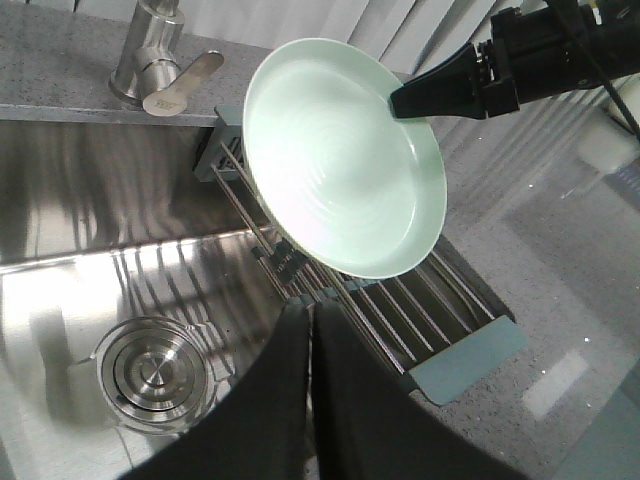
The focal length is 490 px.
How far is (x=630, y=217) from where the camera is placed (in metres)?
1.015

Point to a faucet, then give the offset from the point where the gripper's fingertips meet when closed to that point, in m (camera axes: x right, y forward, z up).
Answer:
[160,59], offset (-0.130, 0.323, 0.173)

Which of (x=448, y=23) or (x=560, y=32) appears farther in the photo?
(x=448, y=23)

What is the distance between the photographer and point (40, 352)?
46.9cm

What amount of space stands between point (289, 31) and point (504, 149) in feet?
1.580

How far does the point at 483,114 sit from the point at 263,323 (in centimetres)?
36.5

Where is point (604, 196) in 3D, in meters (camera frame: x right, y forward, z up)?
(0.623, 1.036, 0.049)

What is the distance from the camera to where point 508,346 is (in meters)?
0.499

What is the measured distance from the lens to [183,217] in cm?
61.3

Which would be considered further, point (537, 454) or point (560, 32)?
point (537, 454)

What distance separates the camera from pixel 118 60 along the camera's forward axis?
0.523 m

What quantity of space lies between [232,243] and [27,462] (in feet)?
1.076

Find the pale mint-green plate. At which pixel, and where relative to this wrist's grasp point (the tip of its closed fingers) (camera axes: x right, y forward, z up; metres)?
[340,160], offset (0.027, 0.263, 0.076)

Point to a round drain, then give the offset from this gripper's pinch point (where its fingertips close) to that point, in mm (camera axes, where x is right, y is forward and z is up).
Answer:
[151, 376], offset (-160, 397, -133)

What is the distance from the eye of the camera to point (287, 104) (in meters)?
0.359

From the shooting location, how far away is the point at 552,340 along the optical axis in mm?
550

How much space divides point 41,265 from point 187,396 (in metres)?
0.205

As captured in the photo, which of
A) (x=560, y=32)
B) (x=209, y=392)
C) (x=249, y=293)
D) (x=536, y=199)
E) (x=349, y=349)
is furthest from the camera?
(x=536, y=199)

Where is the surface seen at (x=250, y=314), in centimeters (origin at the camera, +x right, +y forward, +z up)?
(-6.8, 60.6, -11.6)

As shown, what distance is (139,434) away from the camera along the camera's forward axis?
0.471 metres

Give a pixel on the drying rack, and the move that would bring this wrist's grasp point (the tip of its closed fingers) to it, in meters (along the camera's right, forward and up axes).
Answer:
[419, 310], offset (0.132, 0.455, -0.076)
